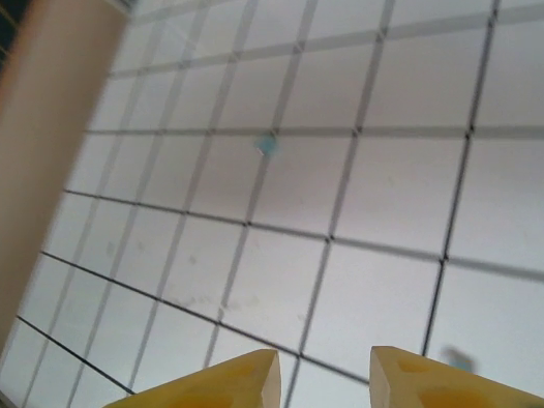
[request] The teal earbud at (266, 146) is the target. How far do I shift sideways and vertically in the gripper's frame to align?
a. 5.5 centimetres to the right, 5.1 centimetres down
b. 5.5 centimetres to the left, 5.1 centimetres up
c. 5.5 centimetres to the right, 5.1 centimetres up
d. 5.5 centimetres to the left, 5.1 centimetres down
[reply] d. 5.5 centimetres to the left, 5.1 centimetres down
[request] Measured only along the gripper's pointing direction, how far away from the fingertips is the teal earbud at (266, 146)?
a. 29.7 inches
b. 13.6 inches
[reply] b. 13.6 inches
